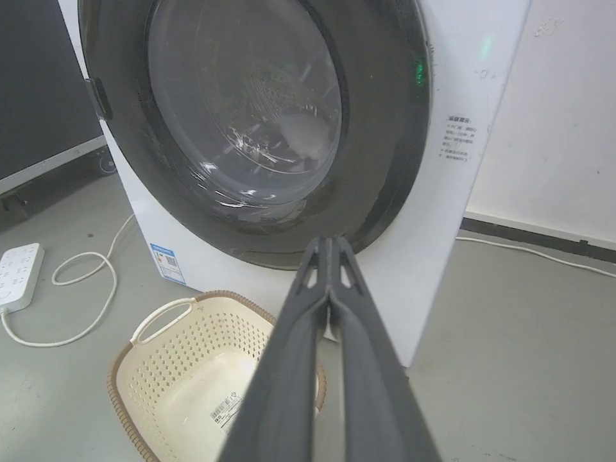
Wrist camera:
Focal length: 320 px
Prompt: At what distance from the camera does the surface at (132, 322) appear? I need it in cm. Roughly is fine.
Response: Close to 71 centimetres.

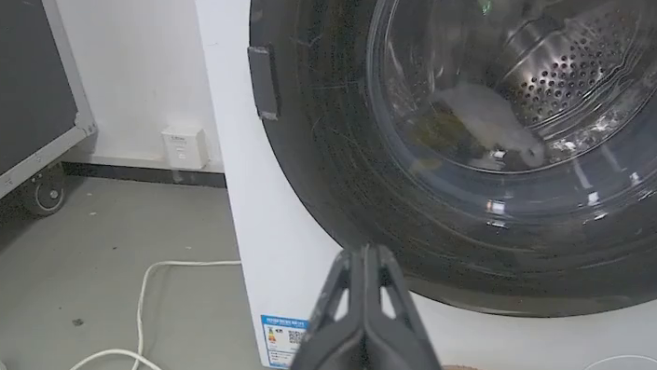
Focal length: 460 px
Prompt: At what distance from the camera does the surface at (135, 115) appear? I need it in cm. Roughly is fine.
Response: Close to 119 centimetres.

